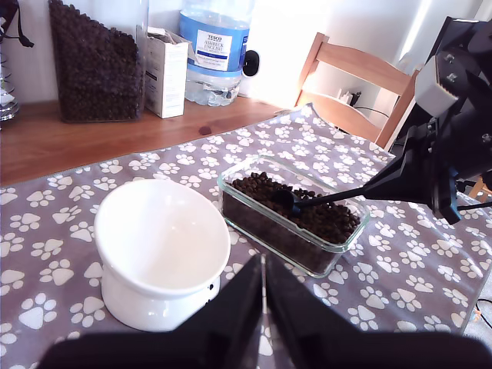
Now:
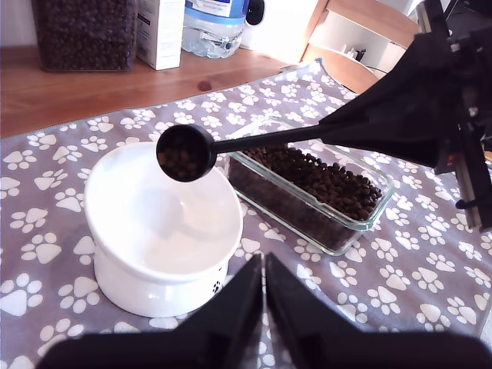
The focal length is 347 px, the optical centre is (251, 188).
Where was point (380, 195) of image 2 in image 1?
[359, 222]
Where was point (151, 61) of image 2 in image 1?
[157, 110]
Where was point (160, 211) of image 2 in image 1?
[159, 238]
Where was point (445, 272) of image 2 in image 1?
[423, 293]
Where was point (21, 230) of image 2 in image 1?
[40, 257]
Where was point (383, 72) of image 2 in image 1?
[379, 112]
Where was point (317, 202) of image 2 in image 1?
[297, 228]
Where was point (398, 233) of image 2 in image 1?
[380, 258]
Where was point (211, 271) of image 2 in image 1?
[203, 287]
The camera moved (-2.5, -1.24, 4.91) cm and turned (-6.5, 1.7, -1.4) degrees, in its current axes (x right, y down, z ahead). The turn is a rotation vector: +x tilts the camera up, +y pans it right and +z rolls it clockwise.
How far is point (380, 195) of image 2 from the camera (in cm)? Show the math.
In image 1: (359, 222)
Lens distortion: small
Corrected for the turn = (359, 222) rotated by (6.5, -1.7, 1.4) degrees = (347, 185)
Shift in x = 347 - 380 = -33 px
Pixels from centre = 347 - 251 = 96 px
Depth = (focal length * move right - pixels from centre * move ahead) / shift = (347 * (-2.5) - 96 * 4.91) / (-33) = (-867.5 - 471.36) / (-33) = -1338.86 / (-33) = 40.6 cm
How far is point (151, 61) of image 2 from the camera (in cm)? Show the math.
In image 1: (157, 110)
Lens distortion: small
Corrected for the turn = (157, 110) rotated by (6.5, -1.7, 1.4) degrees = (145, 64)
Shift in x = 145 - 151 = -6 px, too small to triangulate
Depth by eye ~ 62.2 cm
